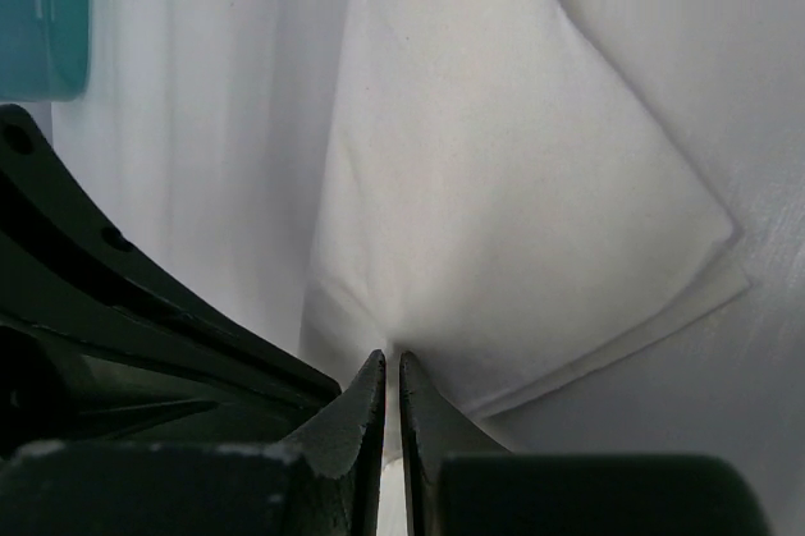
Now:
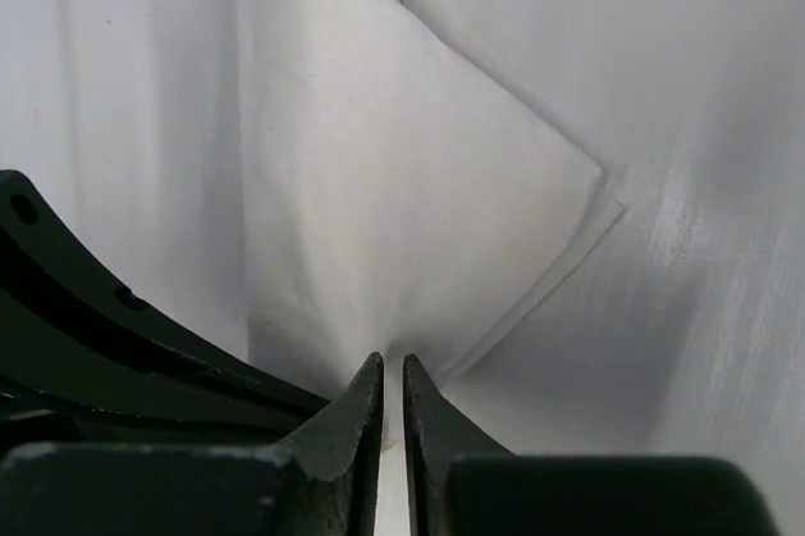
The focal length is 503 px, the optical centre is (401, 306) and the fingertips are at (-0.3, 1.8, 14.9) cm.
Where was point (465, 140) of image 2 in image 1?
[573, 152]
